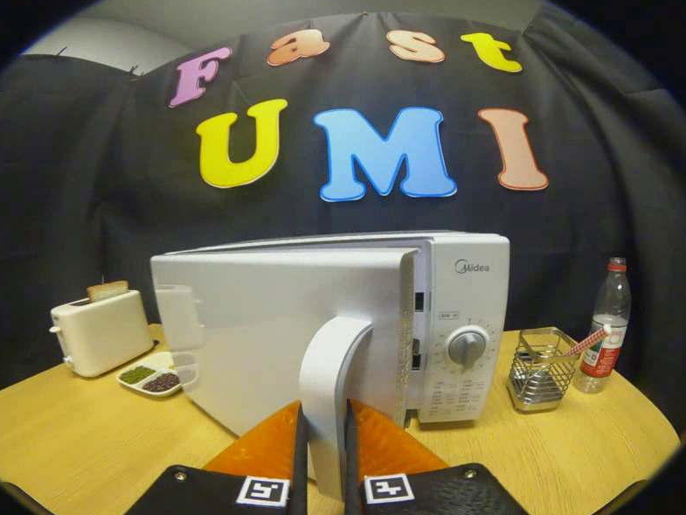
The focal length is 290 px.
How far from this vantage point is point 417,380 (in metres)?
0.251

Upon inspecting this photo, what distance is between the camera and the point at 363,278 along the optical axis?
0.392ft

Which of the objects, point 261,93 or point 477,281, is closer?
point 477,281

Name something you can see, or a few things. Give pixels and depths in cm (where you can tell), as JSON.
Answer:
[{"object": "wire basket", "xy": [541, 371]}, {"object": "plastic bottle", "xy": [606, 327]}, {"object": "dial", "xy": [467, 347], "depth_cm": 23.1}, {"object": "tabletop", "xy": [91, 454]}, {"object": "door", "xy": [274, 340]}, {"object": "toaster", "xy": [101, 331], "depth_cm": 38.1}]

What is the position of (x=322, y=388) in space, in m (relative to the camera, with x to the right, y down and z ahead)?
(-0.008, 0.060, 0.103)

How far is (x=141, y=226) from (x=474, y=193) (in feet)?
3.269

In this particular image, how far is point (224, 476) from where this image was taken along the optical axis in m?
0.055

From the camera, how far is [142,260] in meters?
0.775

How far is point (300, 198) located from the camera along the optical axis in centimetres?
71.4

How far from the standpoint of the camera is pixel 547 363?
24.3 centimetres

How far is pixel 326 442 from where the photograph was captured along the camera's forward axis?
0.336 feet

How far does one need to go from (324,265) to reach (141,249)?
3.018 ft

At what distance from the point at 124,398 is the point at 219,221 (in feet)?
1.903

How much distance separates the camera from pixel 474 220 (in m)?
0.653

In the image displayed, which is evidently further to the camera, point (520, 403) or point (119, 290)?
point (119, 290)

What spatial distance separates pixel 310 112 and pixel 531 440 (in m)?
0.913

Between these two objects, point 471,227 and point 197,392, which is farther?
point 471,227

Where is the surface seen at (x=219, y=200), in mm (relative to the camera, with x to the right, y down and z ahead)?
(-344, -193, 747)
